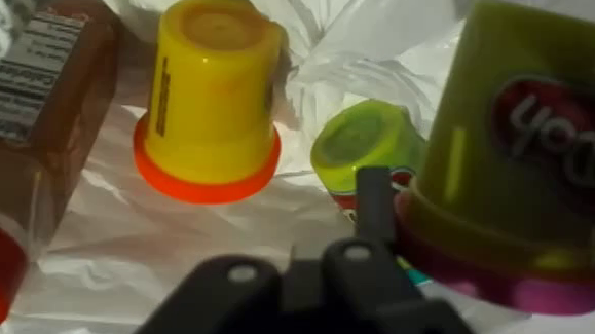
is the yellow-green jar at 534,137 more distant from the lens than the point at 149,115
No.
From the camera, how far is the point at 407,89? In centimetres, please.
25.2 cm.
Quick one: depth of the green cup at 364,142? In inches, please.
10.2 in.
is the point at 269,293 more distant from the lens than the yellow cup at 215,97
No.
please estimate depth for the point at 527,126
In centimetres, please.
13.8 cm.
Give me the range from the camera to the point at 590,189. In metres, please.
0.138 m.
